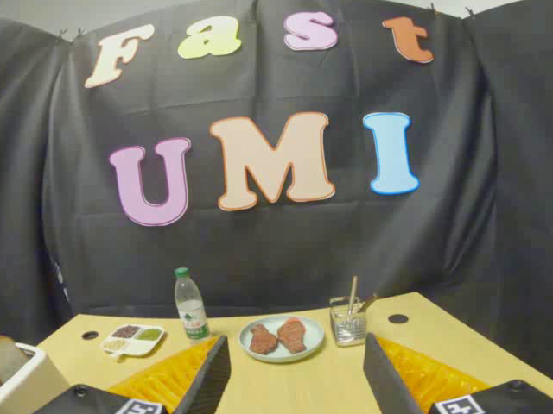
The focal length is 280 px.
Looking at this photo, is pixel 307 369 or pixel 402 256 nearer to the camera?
pixel 307 369

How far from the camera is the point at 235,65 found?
90.7 centimetres

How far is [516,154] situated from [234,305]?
1247mm

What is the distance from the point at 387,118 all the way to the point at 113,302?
1285mm

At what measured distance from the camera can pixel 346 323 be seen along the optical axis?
2.029 feet

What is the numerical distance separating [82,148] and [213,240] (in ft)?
2.228

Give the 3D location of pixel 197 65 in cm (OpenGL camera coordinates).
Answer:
(-30.4, 60.8, -90.3)

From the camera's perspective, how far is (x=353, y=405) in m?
0.381

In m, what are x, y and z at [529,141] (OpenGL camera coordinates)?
(0.907, 0.314, -0.702)

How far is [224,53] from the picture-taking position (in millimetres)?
904

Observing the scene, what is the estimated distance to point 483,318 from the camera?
0.879m

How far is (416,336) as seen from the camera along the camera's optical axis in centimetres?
58.8

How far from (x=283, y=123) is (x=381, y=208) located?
47.1cm

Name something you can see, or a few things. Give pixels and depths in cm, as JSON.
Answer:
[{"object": "tabletop", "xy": [278, 410], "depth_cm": 39.2}]

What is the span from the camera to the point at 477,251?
911mm

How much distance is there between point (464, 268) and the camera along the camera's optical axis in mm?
921

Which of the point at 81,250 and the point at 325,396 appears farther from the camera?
the point at 81,250
